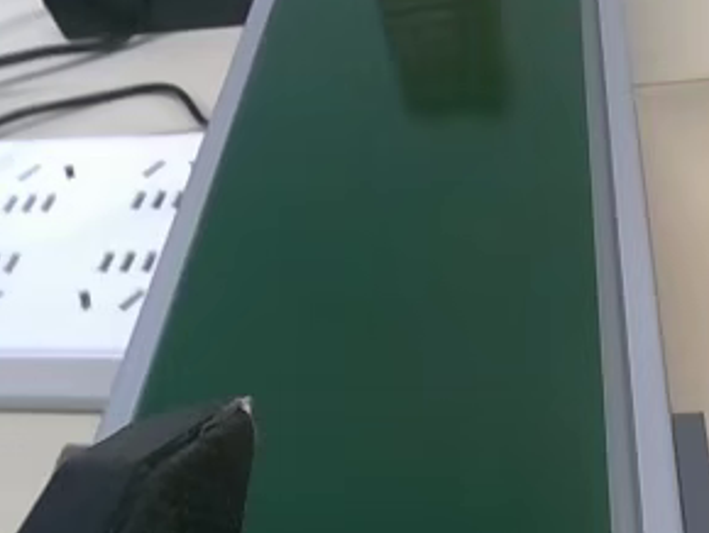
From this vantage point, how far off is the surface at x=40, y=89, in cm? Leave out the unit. 41.9
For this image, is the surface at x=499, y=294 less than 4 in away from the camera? no
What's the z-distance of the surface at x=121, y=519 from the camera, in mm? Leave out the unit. 72
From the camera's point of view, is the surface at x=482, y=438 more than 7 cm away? yes
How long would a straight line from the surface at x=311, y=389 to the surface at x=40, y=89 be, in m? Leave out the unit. 0.293
